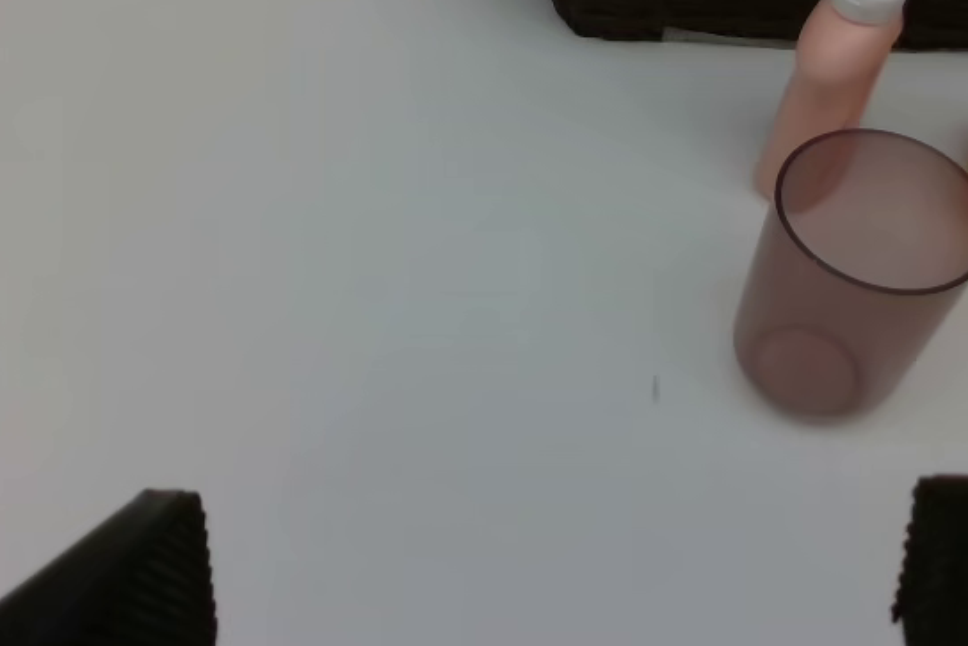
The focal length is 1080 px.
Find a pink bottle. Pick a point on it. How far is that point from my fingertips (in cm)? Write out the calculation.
Where the fingertips would meet: at (556, 518), depth ≈ 12.4 cm
Pink bottle: at (833, 70), depth ≈ 41.1 cm
Forward = object depth - fingertip depth = 41.1 - 12.4 = 28.7 cm
Right of the fingertips ≈ 11.3 cm
Down from the fingertips ≈ -10.0 cm
Straight-line distance = √(forward² + right² + down²) = √(28.7² + 11.3² + (-10.0)²) = 32.4 cm
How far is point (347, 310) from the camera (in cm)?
43.0
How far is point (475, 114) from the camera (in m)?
0.495
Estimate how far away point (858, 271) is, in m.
0.383
